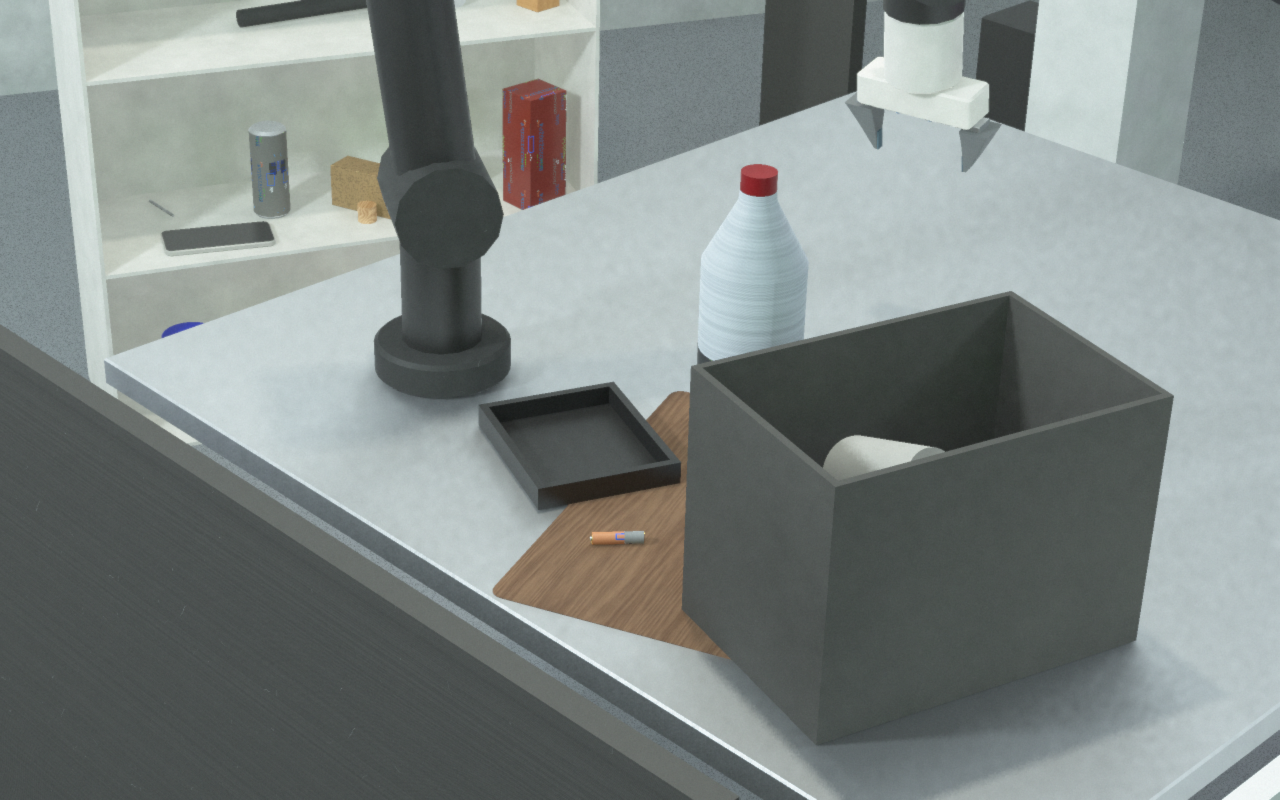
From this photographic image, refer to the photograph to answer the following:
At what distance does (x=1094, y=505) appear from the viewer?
168.3 centimetres

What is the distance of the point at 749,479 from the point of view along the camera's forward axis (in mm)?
1652

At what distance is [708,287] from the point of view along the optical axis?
5.984 feet

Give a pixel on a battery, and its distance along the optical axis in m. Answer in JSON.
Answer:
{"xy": [617, 537], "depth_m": 1.879}

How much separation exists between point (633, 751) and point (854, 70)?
98.80 inches

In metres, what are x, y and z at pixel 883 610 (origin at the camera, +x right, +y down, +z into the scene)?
(0.176, 0.152, 1.621)

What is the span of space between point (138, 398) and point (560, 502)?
464mm

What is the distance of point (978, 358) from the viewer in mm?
1832

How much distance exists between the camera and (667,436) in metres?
2.050

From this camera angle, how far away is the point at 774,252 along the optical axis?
5.907ft

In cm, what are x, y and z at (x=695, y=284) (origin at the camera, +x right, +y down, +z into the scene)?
(5.8, -12.0, 233.7)

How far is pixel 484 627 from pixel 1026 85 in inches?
46.53

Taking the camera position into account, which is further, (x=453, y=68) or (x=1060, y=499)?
(x=453, y=68)

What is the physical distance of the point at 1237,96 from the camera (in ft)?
15.094

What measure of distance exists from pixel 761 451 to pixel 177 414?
69.6cm

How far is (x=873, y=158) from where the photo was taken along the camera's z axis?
104.39 inches

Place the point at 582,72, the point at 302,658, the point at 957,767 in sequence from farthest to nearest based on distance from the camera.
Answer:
1. the point at 582,72
2. the point at 957,767
3. the point at 302,658

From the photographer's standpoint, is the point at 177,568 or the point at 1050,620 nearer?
the point at 177,568
